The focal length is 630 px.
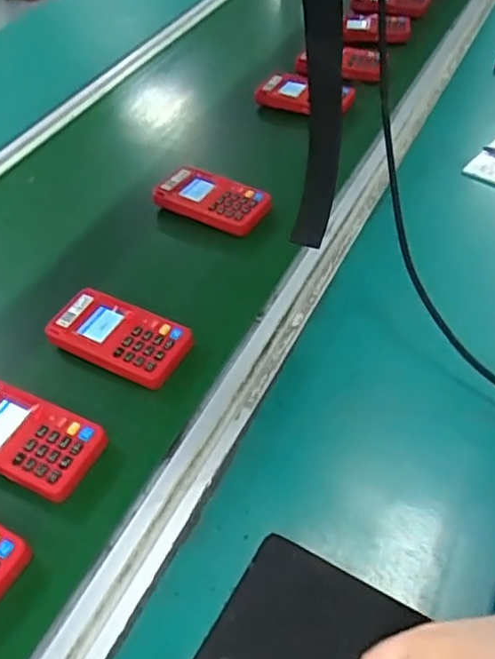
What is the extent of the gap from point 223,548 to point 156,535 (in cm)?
4.7

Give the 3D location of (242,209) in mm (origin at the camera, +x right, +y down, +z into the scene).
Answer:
(-6, -125, 654)

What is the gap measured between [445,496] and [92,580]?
24.1 cm

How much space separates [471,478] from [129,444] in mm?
251

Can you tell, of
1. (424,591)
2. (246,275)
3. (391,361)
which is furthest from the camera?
(246,275)

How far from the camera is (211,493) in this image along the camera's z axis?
45.1 centimetres

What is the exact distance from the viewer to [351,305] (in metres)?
0.56

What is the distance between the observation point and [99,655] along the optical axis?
1.272 feet

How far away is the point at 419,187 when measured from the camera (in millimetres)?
707

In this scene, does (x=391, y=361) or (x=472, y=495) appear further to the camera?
(x=391, y=361)

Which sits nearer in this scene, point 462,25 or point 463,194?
point 463,194

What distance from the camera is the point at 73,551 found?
0.46 metres

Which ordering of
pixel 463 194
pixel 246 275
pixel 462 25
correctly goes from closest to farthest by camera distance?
pixel 246 275 < pixel 463 194 < pixel 462 25

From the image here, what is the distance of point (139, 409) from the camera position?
1.678 feet

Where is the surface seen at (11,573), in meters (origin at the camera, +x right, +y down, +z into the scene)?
(-0.155, 0.160, 0.423)

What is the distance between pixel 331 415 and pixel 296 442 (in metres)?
0.04

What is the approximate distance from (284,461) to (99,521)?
141 millimetres

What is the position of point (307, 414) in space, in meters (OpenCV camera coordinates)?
(0.046, 0.065, 0.492)

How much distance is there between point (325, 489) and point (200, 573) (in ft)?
0.34

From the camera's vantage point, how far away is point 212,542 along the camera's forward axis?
427 millimetres

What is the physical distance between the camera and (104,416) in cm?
50.6

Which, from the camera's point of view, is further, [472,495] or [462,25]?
[462,25]

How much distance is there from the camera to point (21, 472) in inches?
18.30
